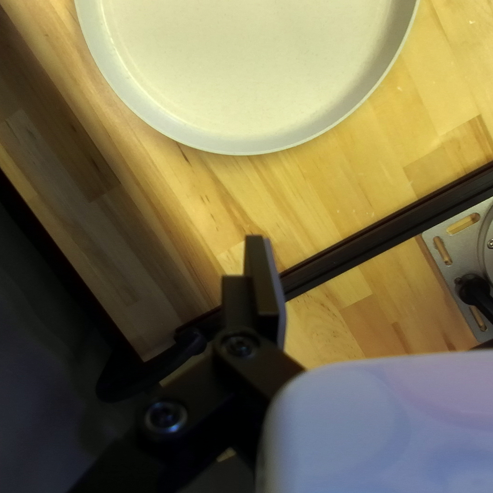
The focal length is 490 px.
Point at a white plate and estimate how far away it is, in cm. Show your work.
Location: (241, 74)
Endpoints: (104, 77), (382, 77)
Apparent span = 382 - 104 = 278 px
Actual span ≈ 21.3 cm
Distance from the camera = focal length × actual span / apparent span = 490 × 21.3 / 278 = 37.5 cm
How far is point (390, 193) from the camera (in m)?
0.411
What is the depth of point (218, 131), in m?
0.398
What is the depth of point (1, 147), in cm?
41.8
